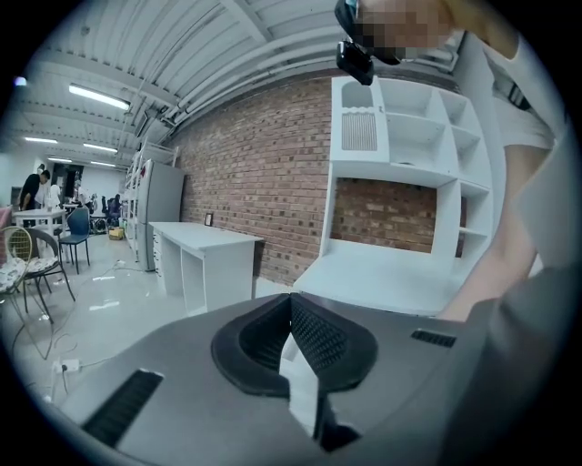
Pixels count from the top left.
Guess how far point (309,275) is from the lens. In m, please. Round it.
0.43 meters
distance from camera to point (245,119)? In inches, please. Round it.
51 inches
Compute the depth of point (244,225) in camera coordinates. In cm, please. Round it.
130 centimeters
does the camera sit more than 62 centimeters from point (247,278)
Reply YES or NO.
YES
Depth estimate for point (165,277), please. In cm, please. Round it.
104 centimeters
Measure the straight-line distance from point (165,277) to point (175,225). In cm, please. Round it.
56 centimeters
